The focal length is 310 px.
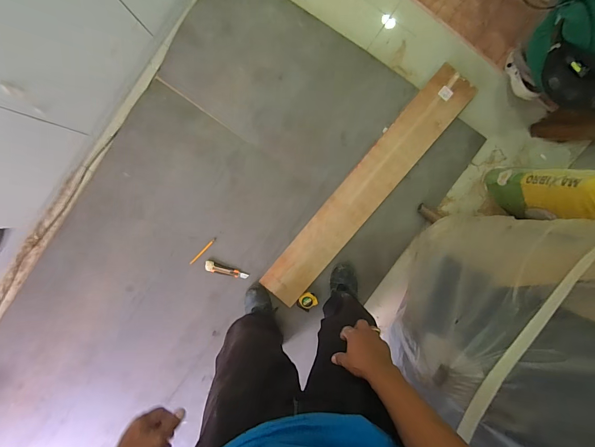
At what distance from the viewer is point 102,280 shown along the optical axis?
1330mm

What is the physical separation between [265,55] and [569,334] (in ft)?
3.977

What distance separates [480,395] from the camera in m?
0.584

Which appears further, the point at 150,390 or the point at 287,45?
the point at 150,390

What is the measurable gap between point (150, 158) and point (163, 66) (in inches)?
14.45

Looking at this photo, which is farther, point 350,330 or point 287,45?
point 287,45

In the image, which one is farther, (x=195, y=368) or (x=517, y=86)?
(x=195, y=368)

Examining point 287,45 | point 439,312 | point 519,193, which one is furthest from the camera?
point 287,45

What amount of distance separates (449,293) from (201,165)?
99.5 centimetres

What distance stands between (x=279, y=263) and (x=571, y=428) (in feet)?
3.276

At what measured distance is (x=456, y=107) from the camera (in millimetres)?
1221

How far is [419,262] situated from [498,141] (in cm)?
62.6

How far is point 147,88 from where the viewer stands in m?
1.286

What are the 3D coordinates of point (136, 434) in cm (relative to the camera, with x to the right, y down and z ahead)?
(-25.6, 33.3, 49.8)

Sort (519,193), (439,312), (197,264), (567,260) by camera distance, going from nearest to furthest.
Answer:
(567,260)
(439,312)
(519,193)
(197,264)

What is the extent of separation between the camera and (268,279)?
4.309 ft

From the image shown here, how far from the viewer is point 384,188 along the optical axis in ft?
4.111

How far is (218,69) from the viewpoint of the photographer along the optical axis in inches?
47.17

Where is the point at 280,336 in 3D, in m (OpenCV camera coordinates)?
(-0.069, 0.465, 1.293)

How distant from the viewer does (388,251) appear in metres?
1.319

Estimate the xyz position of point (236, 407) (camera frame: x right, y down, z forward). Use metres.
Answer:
(-0.117, 0.350, 0.599)

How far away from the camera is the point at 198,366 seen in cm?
135.7

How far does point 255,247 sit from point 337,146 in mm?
525
